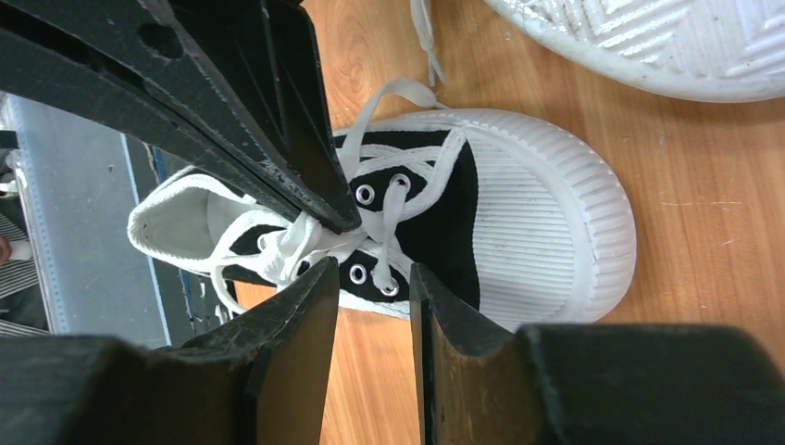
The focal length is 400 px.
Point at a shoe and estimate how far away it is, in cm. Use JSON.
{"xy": [492, 198], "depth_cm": 14.2}
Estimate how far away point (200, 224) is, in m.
0.24
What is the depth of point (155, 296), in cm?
40.7
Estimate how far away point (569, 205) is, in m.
0.13
